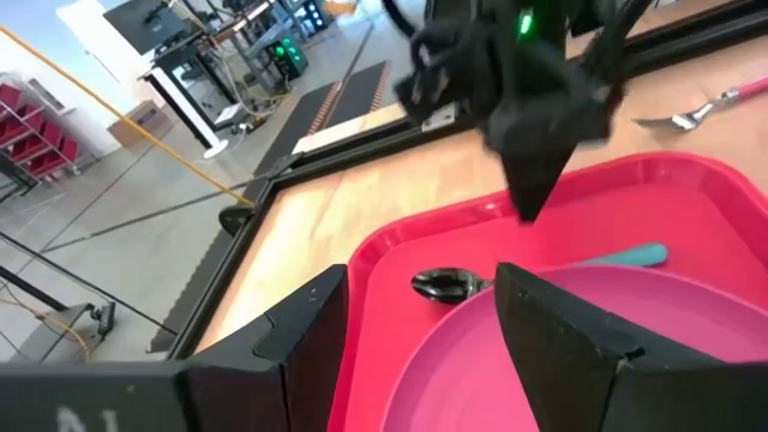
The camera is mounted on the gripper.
[request] How much farther forward along the gripper's pointing direction is the red tray at pixel (673, 198) than the fingertips?
[reply] 218 mm
[request] The red tray at pixel (673, 198) is on the left or the right of the end effector?
[reply] right
